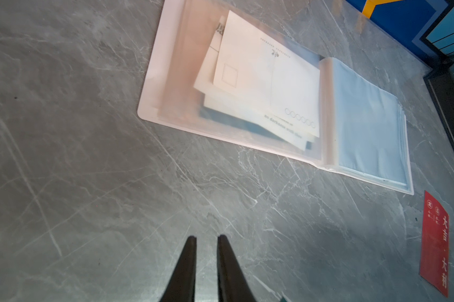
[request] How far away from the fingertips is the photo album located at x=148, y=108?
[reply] 0.118 m from the fingertips.
